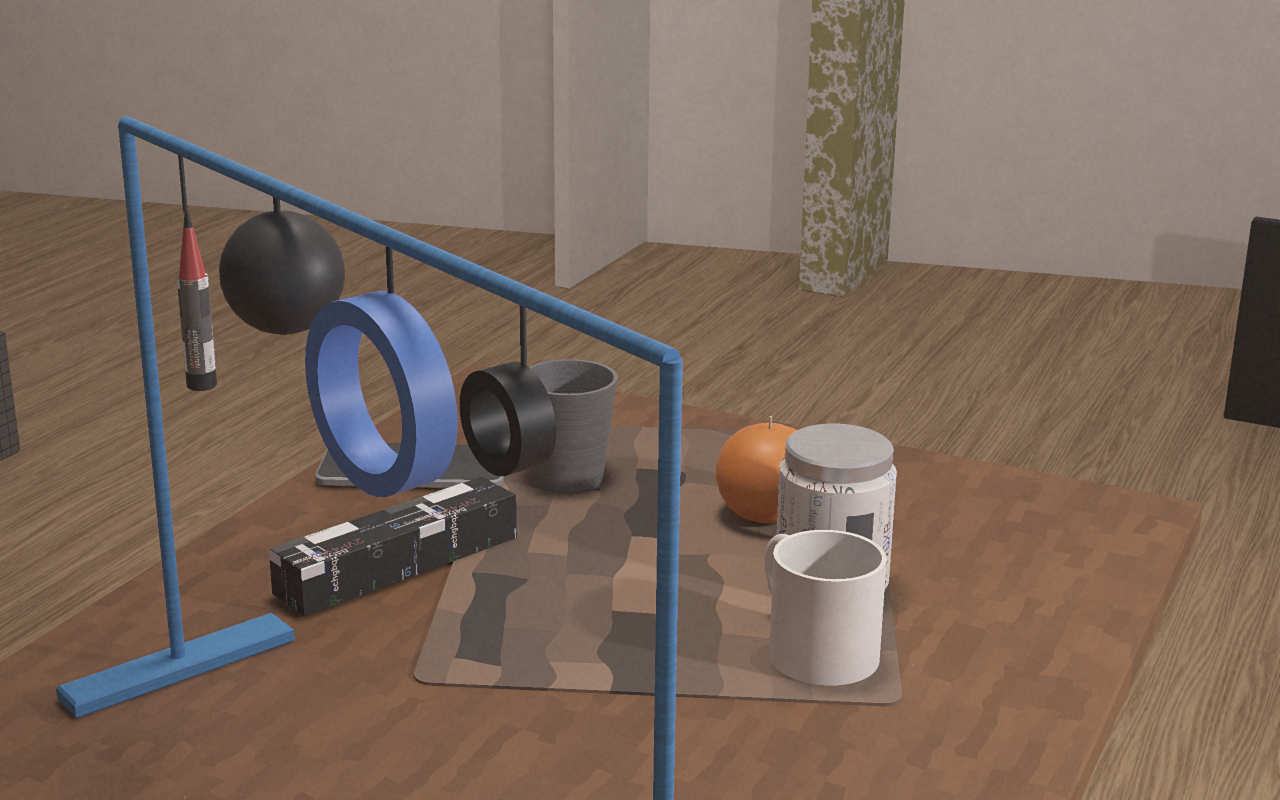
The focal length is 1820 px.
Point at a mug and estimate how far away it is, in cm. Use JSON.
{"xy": [825, 611], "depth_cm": 120.3}
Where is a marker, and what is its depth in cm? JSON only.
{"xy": [195, 314], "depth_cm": 107.5}
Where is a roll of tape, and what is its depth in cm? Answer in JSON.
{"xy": [412, 381], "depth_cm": 86.3}
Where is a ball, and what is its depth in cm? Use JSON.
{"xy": [281, 271], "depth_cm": 95.0}
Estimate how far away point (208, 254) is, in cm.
438.3
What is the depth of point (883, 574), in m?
1.218
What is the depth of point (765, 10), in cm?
423.7
